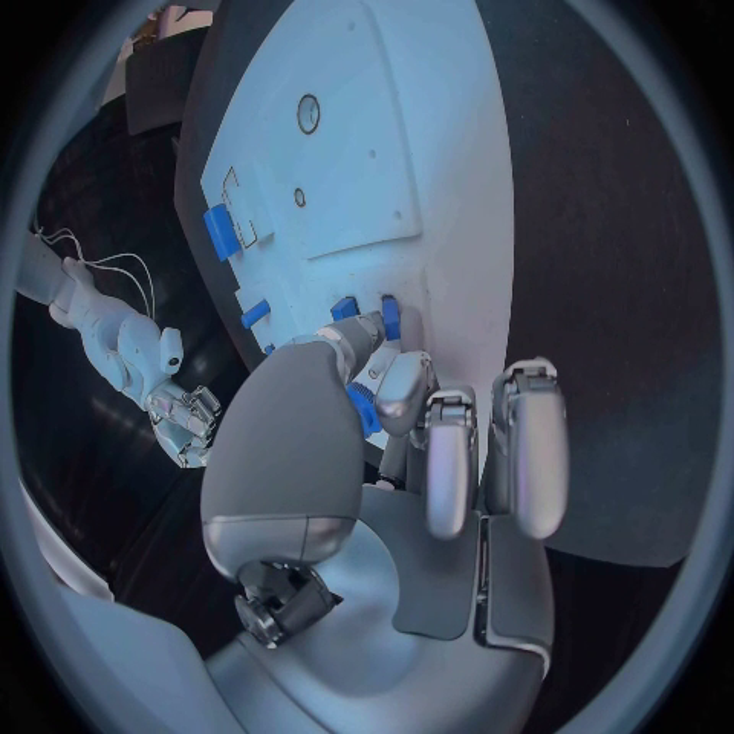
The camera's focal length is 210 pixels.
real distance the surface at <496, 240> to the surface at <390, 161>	6.4 cm
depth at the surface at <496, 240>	8.7 cm
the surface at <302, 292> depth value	20.4 cm
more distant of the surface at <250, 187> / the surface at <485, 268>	the surface at <250, 187>
